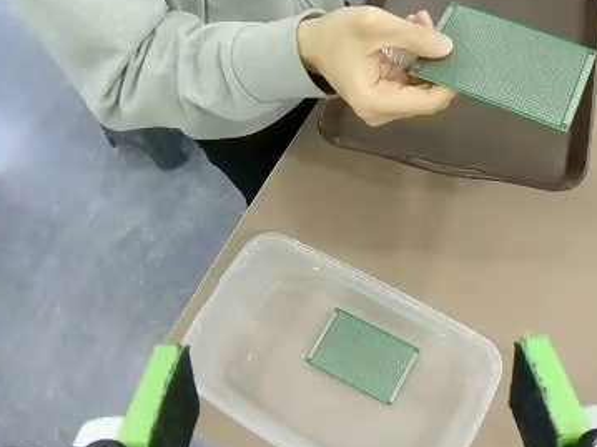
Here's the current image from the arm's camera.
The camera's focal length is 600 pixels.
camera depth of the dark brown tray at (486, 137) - 2 feet
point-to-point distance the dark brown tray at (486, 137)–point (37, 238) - 6 feet
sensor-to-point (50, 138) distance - 7 feet
